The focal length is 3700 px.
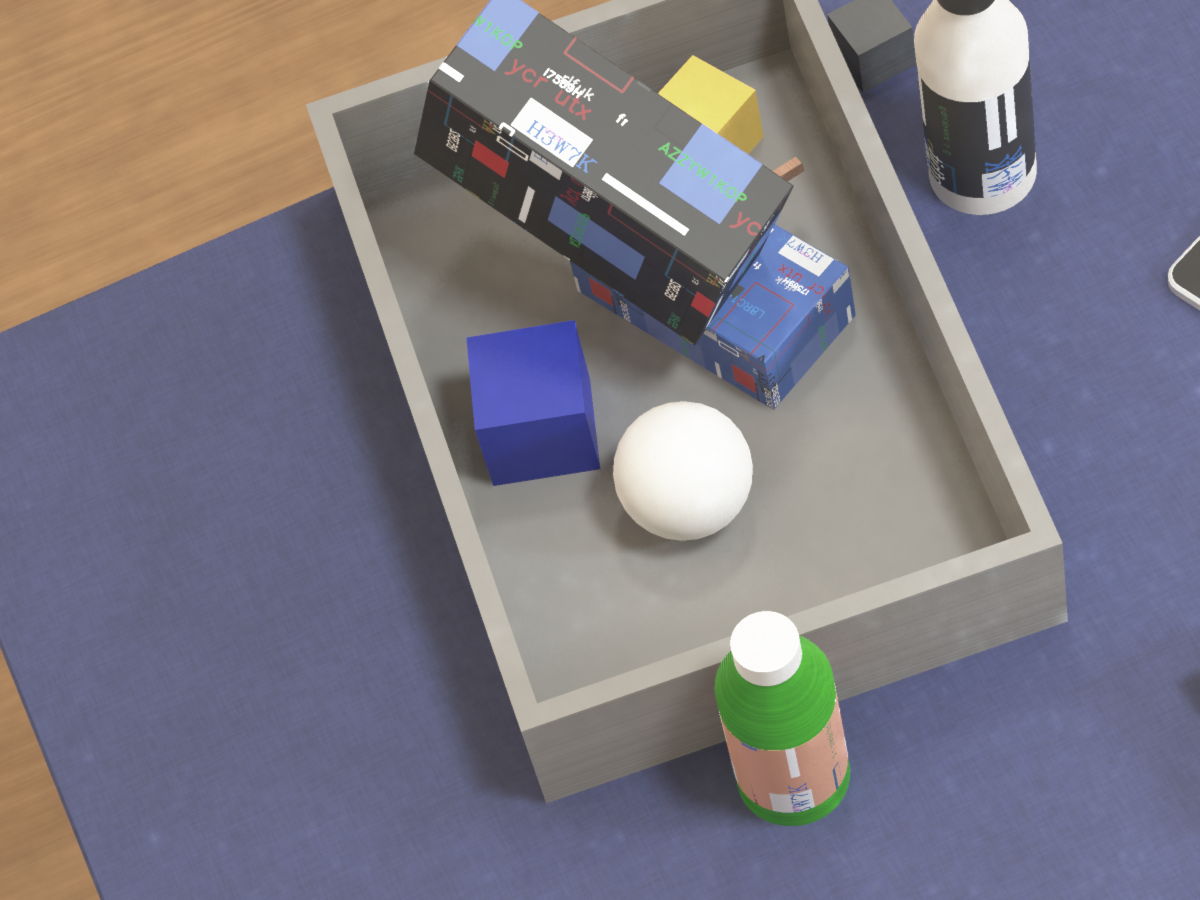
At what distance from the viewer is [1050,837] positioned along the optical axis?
168.6 centimetres

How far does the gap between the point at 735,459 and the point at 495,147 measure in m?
0.186

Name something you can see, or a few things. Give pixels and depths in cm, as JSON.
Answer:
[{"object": "box", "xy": [598, 166], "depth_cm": 171.2}]

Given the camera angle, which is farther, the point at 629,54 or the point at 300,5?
the point at 300,5

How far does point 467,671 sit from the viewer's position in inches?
69.82

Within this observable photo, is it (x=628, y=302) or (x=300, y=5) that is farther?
(x=300, y=5)

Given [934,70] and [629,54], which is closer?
[934,70]

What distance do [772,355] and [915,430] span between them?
8.1 centimetres

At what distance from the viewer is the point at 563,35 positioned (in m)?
1.728

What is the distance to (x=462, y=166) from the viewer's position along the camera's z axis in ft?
5.848

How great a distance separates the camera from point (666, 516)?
1748 mm

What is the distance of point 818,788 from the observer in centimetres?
168.2

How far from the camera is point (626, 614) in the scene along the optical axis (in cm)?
177.4

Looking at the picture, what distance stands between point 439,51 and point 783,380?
1.056m

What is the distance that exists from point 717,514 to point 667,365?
0.393ft

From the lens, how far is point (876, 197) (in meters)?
1.809

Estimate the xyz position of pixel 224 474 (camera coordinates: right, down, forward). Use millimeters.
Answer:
(-188, 12, 1851)

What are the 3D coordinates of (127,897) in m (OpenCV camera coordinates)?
(-0.222, 0.210, 1.736)
